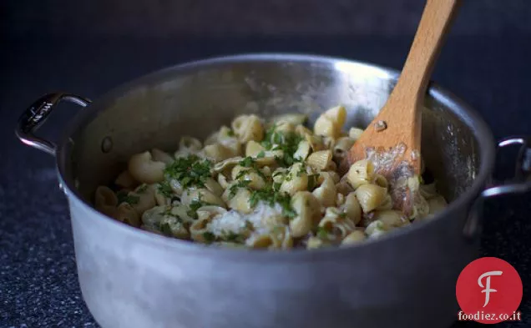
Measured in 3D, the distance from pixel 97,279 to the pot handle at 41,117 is 0.134 metres.
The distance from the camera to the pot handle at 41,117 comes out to 0.700 metres.
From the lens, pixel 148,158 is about 0.774 metres away.
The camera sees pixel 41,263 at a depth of 0.749 metres.
